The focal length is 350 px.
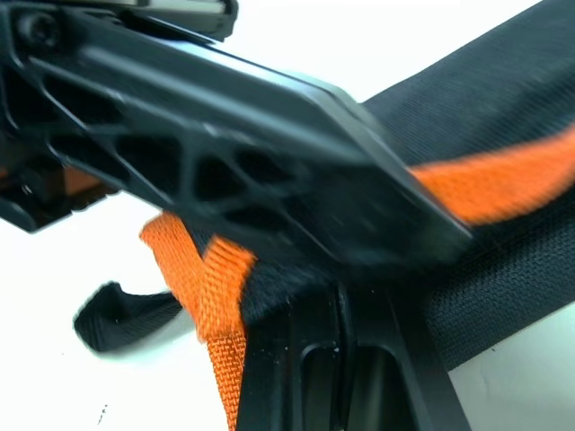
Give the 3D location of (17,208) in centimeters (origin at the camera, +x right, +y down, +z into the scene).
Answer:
(-6.3, -0.1, 8.1)

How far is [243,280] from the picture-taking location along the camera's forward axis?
68mm

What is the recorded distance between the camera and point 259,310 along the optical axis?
6.7 centimetres

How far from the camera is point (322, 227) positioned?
0.06 meters

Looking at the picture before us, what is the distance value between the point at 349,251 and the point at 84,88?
2.18 inches

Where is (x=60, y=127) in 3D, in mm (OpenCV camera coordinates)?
(-44, -17, 68)

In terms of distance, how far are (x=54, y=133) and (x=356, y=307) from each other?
0.07 metres

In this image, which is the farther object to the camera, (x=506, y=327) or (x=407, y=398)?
(x=506, y=327)

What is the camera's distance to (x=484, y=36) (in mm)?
94

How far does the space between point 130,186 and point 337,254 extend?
0.133 feet

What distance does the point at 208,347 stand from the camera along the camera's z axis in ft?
0.23

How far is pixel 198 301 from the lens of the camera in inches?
2.83

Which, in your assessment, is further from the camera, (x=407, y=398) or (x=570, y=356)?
(x=570, y=356)

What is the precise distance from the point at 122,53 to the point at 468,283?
81 millimetres

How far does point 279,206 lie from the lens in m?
0.06

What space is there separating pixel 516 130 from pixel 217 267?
2.59 inches

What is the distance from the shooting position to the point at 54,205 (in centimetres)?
8.6

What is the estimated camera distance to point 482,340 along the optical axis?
0.08 m

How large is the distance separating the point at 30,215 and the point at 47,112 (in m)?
0.03

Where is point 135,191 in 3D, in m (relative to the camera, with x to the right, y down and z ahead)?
(-0.029, -0.004, 0.066)
